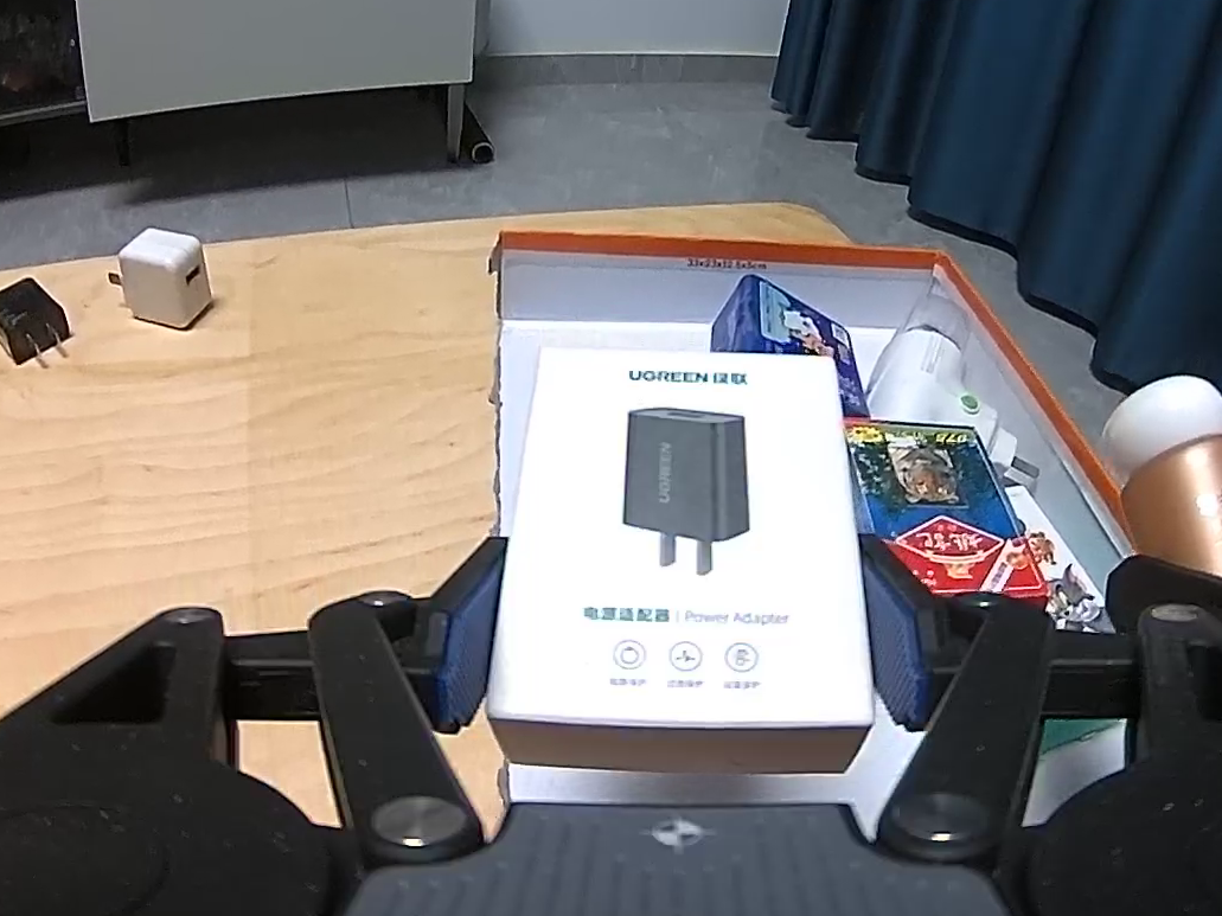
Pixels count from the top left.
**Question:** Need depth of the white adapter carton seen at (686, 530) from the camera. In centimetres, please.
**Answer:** 14.1 centimetres

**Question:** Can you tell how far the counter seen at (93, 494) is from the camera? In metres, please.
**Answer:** 0.304 metres

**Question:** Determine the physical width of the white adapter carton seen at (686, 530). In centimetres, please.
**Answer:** 5.6 centimetres

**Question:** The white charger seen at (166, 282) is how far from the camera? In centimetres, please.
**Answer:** 38.2 centimetres

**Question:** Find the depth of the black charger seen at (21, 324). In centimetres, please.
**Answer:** 35.2 centimetres

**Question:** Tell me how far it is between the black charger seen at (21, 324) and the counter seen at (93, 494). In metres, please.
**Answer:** 0.124 metres

